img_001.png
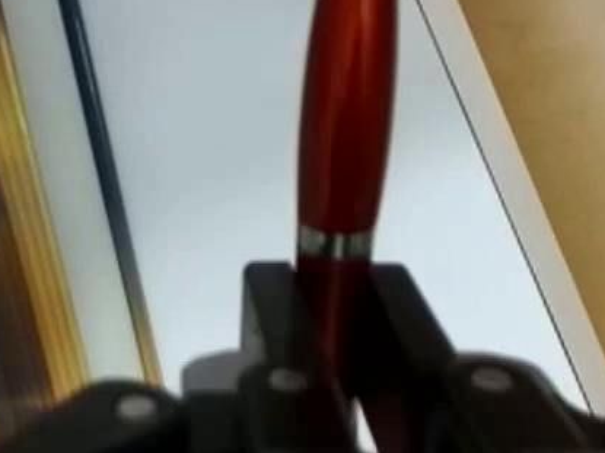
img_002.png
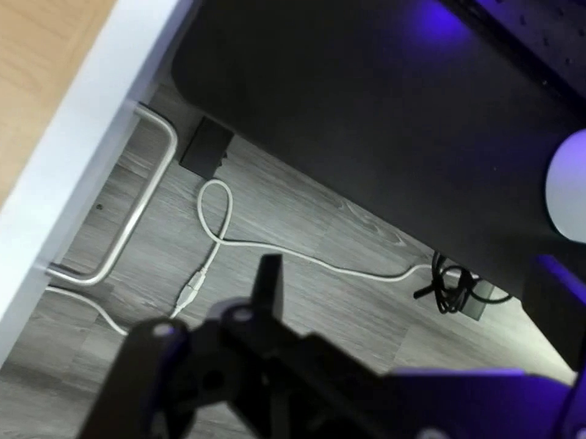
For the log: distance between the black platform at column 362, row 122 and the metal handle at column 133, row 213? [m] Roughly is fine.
0.15 meters

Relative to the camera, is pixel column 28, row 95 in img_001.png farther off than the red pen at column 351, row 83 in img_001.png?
yes

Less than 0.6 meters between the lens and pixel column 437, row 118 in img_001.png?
yes

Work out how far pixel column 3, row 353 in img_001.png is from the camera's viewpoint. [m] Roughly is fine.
0.26 meters

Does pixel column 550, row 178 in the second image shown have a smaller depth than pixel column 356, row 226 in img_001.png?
no

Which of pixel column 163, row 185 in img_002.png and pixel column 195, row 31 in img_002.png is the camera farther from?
pixel column 163, row 185 in img_002.png

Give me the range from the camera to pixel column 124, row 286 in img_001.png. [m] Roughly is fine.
0.29 meters

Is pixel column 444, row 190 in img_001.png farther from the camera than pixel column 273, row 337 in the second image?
yes

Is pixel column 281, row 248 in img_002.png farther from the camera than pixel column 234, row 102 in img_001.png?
yes

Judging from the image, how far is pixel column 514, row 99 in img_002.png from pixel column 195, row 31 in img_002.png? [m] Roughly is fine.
0.23 meters

